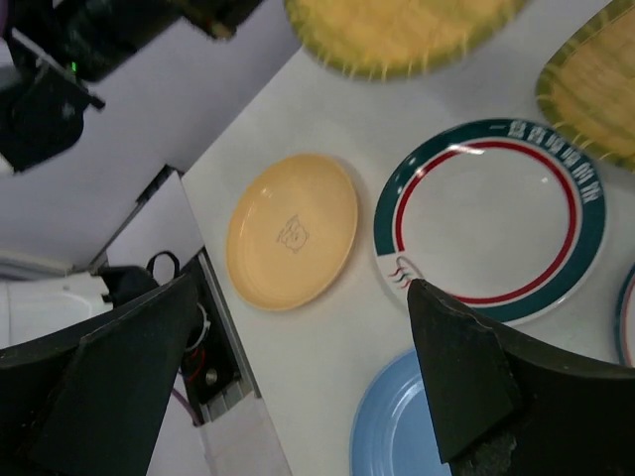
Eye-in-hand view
How far into the scene is the yellow-orange plate at (x=290, y=231), counting from the camera? Don't guess: give 'None' if it isn't shown.
About 49.0 cm

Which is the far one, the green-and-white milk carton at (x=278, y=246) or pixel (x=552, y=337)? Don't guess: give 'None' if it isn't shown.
None

If I'm looking through this camera, how far away is pixel (x=206, y=178)?
About 63.5 cm

